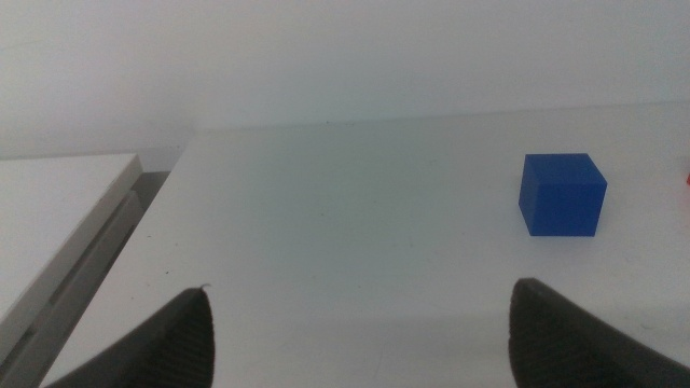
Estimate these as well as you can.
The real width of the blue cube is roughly 6.7 cm.
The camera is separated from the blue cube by 38.6 cm.
